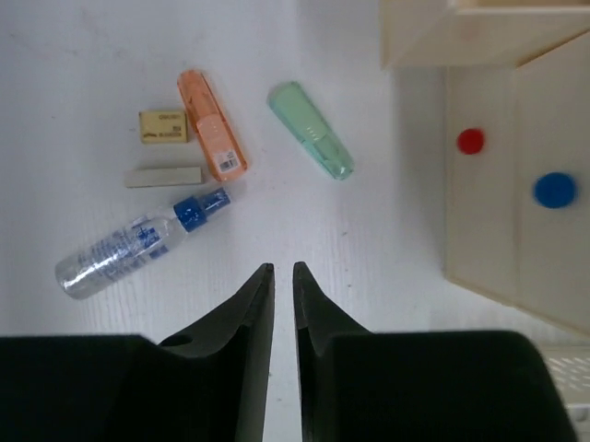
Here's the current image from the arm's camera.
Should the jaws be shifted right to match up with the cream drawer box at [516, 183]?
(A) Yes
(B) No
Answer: (A) Yes
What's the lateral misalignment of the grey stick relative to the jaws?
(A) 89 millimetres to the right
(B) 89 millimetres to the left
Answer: (B) 89 millimetres to the left
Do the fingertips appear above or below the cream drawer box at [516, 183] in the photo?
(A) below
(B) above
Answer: (A) below
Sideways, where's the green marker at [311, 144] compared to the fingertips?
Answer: 17 millimetres to the right
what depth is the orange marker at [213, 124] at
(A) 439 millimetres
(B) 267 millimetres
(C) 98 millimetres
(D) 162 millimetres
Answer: (B) 267 millimetres
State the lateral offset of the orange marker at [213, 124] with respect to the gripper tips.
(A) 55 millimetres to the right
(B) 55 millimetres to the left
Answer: (B) 55 millimetres to the left
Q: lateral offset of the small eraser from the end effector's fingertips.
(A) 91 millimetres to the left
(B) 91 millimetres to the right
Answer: (A) 91 millimetres to the left
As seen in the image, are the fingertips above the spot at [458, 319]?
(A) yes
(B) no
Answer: (A) yes
